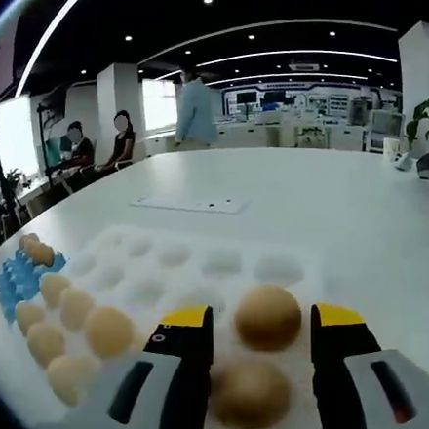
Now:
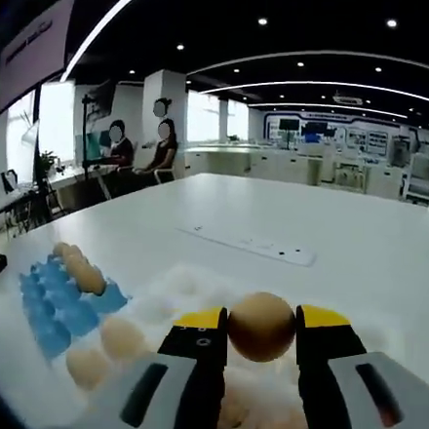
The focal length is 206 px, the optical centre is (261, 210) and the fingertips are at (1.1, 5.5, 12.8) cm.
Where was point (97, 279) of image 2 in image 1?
[47, 253]
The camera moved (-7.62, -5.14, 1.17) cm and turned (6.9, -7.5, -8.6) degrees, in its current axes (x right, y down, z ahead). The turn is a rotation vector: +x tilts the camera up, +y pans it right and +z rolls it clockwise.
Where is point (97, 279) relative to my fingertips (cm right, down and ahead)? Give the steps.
In image 1: (47, 253)
Lens distortion: too large to triangulate
Estimated depth ≈ 19.2 cm
Right of the camera ≈ -21.3 cm
Down from the camera ≈ 8.9 cm
Offset = (right, down, depth) − fingertips = (-21.3, 8.9, 19.2) − (1.1, 5.5, 12.8) = (-22.4, 3.4, 6.4) cm
Is that point where the fingertips would close? no
